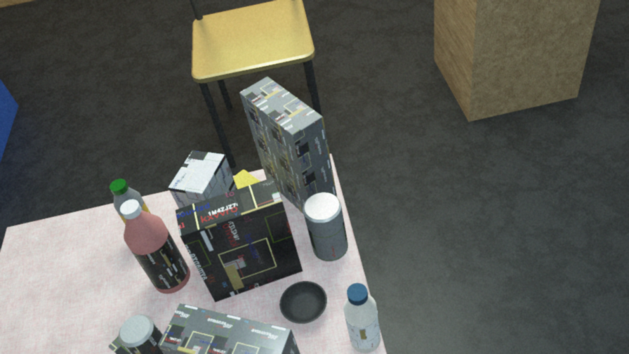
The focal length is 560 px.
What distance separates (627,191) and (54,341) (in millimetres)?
1799

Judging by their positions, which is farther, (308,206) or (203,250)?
(308,206)

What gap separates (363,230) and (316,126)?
1083 millimetres

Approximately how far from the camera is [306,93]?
2.547m

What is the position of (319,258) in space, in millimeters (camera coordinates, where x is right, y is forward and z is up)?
(8, 1023, -148)

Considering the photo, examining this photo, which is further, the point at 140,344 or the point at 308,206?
the point at 308,206

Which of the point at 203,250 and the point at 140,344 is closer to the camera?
the point at 140,344

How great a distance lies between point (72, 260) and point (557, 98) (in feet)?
6.241

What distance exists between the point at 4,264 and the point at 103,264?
217 mm

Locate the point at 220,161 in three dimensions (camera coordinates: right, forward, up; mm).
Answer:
(-165, 990, 27)

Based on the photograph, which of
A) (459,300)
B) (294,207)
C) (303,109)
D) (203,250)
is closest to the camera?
(203,250)

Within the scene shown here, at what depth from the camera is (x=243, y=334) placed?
70.3 centimetres

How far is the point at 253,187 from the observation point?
90.3 centimetres

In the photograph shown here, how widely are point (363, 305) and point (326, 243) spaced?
18.7 centimetres

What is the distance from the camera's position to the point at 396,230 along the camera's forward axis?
1951 millimetres

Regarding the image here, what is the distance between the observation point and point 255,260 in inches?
37.48

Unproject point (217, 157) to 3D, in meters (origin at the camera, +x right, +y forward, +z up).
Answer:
(-0.172, 0.998, 0.034)

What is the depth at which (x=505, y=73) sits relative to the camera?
211.2 centimetres

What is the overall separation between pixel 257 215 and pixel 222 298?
0.681ft

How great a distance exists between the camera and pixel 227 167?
1015mm

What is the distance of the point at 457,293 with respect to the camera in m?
1.753

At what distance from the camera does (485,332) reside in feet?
5.426

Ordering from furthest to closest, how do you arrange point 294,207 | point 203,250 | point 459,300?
point 459,300 > point 294,207 > point 203,250
